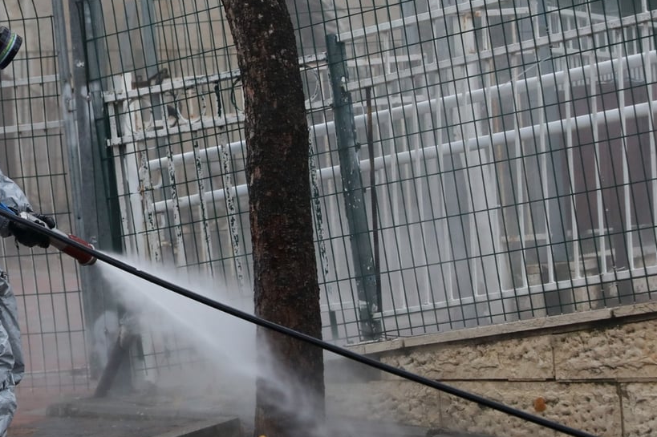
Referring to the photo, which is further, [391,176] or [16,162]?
[16,162]

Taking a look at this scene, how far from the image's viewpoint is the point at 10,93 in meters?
6.72

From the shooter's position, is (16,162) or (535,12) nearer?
(535,12)

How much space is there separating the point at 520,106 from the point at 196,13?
1791 mm

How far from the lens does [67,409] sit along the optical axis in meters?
6.30

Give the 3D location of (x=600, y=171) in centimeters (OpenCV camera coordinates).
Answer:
(120, -21, 503)

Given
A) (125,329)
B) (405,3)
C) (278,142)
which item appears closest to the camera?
(278,142)

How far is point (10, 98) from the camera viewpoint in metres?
6.71

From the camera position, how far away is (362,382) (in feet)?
18.5

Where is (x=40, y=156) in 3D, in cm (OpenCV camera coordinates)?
(-175, -38, 672)

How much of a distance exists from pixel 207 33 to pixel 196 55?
14 cm

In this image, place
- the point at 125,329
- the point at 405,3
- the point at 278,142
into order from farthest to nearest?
the point at 125,329 > the point at 405,3 > the point at 278,142

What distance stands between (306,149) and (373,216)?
1051mm

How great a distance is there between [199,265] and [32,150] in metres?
1.42

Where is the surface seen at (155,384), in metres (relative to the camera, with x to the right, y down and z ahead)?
(-1.01, 0.97, 6.46)

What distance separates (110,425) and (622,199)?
2.90 metres

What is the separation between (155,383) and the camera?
6457 millimetres

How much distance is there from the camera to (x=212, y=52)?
5942mm

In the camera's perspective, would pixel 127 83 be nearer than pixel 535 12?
No

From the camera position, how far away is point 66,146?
6624mm

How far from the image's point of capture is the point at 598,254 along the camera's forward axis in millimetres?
5075

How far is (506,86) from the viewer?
5.26 m

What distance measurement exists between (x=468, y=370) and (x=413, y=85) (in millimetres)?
1392
